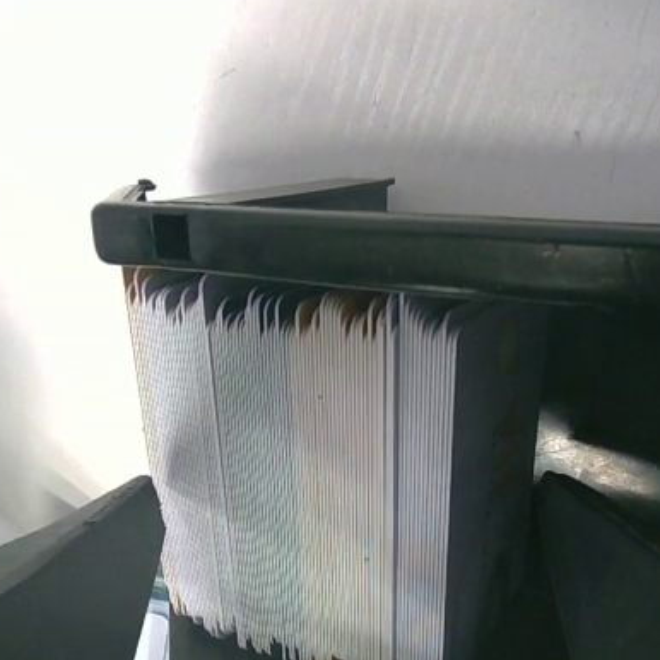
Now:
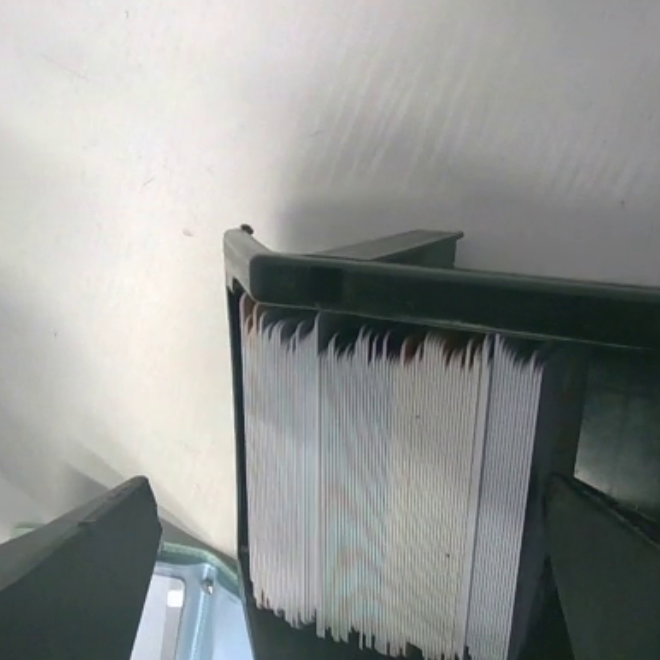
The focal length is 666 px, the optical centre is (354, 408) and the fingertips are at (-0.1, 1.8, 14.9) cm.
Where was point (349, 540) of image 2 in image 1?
[261, 540]
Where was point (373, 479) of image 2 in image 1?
[279, 469]
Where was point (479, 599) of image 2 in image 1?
[405, 607]
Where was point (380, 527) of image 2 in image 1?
[292, 525]
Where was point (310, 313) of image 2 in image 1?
[195, 277]
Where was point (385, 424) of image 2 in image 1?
[285, 406]
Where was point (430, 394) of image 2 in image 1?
[330, 368]
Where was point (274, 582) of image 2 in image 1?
[189, 586]
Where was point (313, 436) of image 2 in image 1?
[211, 422]
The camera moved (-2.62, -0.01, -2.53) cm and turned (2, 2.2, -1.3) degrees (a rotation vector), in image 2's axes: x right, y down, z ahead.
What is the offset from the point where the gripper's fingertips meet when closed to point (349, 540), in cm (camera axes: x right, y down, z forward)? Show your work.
Same point in image 1: (261, 540)
Lens distortion: small
Without the rotation = (261, 540) rotated by (-2, -2.2, 1.3) degrees = (231, 563)
Parallax in x = 231 − 349 = -118 px
Pixels from centre = 231 − 354 = -123 px
Depth = (focal length × move right − pixels from centre × move ahead) ÷ parallax = (666 × (-2.62) − (-123) × (-2.53)) ÷ (-118) = (-1744.92 − 311.19) ÷ (-118) = -2056.11 ÷ (-118) = 17.4 cm
Right of the camera = (x − centre x) × depth ÷ focal length = (349 − 354) × 17.4 ÷ 666 = -0.1 cm
Down from the camera = (y − centre y) × depth ÷ focal length = (540 − 408) × 17.4 ÷ 666 = 3.4 cm
From the fingertips = (right, down, depth) − fingertips = (-0.1, 3.4, 17.4) − (-0.1, 1.8, 14.9) = (0.0, 1.6, 2.5) cm
Would closing now pinch that exact spot? no
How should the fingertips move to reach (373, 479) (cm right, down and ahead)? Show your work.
Same point in image 1: (279, 469)
Lens distortion: small
Without the rotation = (279, 469) rotated by (-2, -2.2, 1.3) degrees = (251, 491)
Parallax in x = 251 − 373 = -122 px
Pixels from centre = 251 − 354 = -103 px
Depth = (focal length × move right − pixels from centre × move ahead) ÷ parallax = (666 × (-2.62) − (-103) × (-2.53)) ÷ (-122) = (-1744.92 − 260.59) ÷ (-122) = -2005.51 ÷ (-122) = 16.4 cm
Right of the camera = (x − centre x) × depth ÷ focal length = (373 − 354) × 16.4 ÷ 666 = 0.5 cm
Down from the camera = (y − centre y) × depth ÷ focal length = (479 − 408) × 16.4 ÷ 666 = 1.7 cm
From the fingertips = (right, down, depth) − fingertips = (0.5, 1.7, 16.4) − (-0.1, 1.8, 14.9) = (0.6, -0.1, 1.5) cm
Would closing now pinch that exact spot? maybe
